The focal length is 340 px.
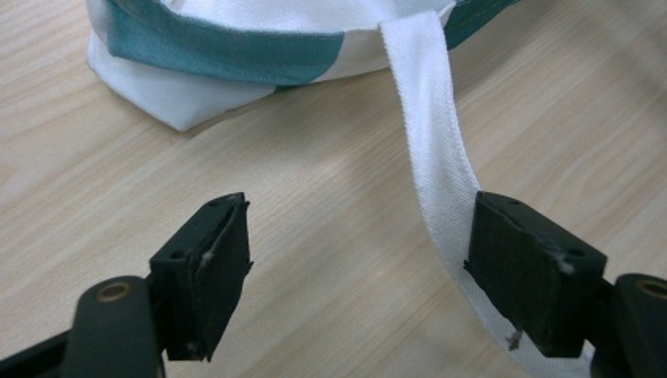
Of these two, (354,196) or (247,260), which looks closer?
(247,260)

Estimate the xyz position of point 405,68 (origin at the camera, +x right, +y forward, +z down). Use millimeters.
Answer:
(24, 117, -41)

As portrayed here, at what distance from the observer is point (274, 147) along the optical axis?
16.5 centimetres

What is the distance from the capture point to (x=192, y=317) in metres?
0.07

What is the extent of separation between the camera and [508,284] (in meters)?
0.08

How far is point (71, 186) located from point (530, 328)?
0.18 metres

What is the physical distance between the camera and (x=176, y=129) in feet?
0.53

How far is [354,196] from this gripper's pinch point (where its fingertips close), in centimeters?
4.8

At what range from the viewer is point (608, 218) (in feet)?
0.56

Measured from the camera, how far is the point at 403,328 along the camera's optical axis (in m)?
0.15

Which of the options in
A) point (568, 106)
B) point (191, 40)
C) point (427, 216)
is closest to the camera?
point (427, 216)

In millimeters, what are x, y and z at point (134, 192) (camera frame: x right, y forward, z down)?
(-89, 152, 2)

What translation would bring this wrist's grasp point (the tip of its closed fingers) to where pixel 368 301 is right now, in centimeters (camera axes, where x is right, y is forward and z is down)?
(0.6, 3.4, 4.1)

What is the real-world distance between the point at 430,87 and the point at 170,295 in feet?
0.32

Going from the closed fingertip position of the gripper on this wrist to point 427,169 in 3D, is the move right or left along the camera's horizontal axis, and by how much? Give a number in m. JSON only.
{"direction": "right", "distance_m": 0.022}

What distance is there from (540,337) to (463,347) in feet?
0.28

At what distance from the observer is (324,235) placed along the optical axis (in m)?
0.15

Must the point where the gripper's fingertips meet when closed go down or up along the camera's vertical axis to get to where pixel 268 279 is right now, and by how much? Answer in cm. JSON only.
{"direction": "down", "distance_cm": 3.1}

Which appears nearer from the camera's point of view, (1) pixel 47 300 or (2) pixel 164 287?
(2) pixel 164 287

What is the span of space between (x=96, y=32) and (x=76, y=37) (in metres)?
0.05

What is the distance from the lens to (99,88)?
0.542 ft

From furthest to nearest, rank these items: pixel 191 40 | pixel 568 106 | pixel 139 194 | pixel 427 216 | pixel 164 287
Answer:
1. pixel 568 106
2. pixel 139 194
3. pixel 191 40
4. pixel 427 216
5. pixel 164 287

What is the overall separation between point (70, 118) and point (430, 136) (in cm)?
16.3

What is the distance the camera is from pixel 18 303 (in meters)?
0.13

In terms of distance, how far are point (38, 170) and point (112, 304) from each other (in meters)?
0.13

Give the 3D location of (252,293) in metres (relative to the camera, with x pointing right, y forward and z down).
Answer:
(-0.034, 0.144, 0.044)

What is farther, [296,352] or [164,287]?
[296,352]
